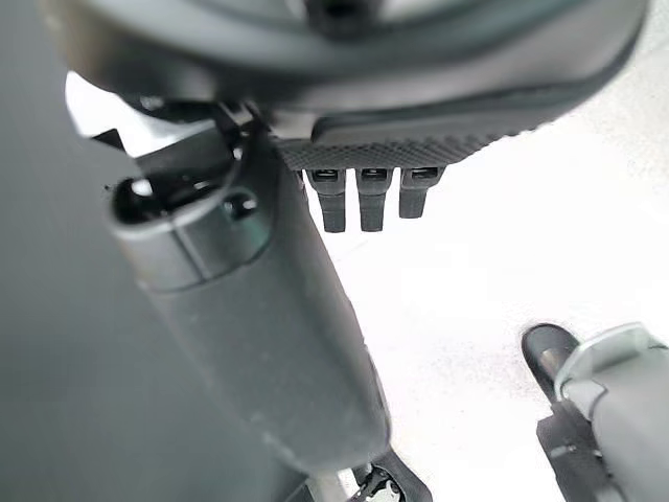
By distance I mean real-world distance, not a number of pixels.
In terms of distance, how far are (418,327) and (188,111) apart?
495 millimetres

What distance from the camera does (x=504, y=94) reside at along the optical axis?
0.05m

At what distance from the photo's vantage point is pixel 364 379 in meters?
0.08

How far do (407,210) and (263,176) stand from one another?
4.45 inches

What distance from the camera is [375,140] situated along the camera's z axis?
0.207 feet

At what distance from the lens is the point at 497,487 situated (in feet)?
1.47

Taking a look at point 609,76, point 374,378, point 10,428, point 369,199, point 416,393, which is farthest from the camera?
point 416,393

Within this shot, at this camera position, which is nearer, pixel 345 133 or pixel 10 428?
pixel 345 133

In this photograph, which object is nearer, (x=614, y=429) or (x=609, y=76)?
(x=609, y=76)

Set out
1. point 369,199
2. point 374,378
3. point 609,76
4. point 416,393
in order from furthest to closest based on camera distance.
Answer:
point 416,393 > point 369,199 > point 374,378 > point 609,76

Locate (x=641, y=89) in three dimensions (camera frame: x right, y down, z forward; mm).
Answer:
(384, -213, 381)

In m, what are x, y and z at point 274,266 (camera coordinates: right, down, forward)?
(-0.010, 0.001, 0.055)

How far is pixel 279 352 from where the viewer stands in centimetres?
6.1

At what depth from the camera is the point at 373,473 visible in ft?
1.59

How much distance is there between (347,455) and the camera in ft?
0.26

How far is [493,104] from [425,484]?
0.58m

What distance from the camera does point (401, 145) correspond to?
0.07 meters

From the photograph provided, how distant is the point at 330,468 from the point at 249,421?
1.04 inches

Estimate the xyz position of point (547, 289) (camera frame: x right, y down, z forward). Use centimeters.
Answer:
(29.6, 4.0, 43.3)

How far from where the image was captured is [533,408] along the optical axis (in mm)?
437

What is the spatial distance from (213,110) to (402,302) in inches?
19.18

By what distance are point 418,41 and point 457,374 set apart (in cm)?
51.3

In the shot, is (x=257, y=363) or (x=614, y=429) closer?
(x=257, y=363)
